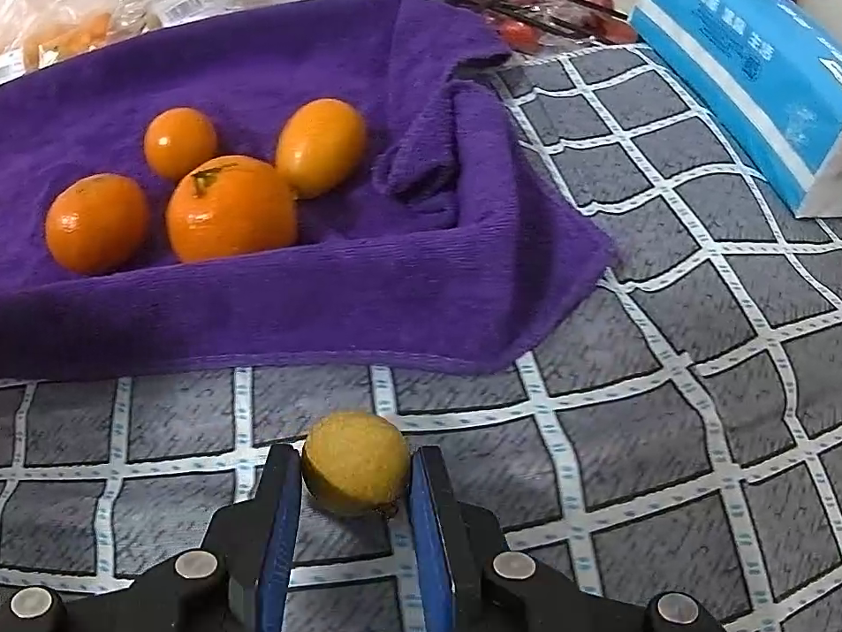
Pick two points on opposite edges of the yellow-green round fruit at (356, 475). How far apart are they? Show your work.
True span ≈ 2.3 cm
Opposite edges: (356, 410), (356, 514)
Apparent span = 514 - 410 = 104 px
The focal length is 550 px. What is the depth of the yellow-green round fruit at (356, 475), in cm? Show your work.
Distance = focal length × true span / apparent span = 550 × 2.3 / 104 = 12.2 cm
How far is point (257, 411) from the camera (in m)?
0.156
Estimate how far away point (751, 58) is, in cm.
16.5
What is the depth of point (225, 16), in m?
0.267
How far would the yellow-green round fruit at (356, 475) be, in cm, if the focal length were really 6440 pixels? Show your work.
Distance = focal length × true span / apparent span = 6440 × 2.3 / 104 = 142.4 cm
